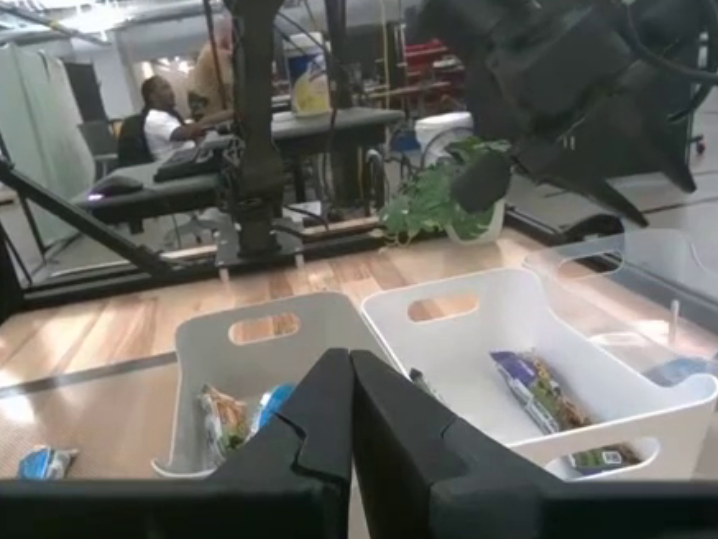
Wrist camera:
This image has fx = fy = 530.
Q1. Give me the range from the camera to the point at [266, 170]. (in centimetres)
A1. about 69.7 centimetres

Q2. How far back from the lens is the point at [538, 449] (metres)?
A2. about 0.246 metres

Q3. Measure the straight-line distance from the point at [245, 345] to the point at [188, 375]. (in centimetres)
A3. about 5.4 centimetres

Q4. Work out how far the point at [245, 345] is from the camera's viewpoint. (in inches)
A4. about 16.7 inches

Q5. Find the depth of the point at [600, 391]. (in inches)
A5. about 14.1 inches

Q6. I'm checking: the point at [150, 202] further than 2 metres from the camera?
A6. no

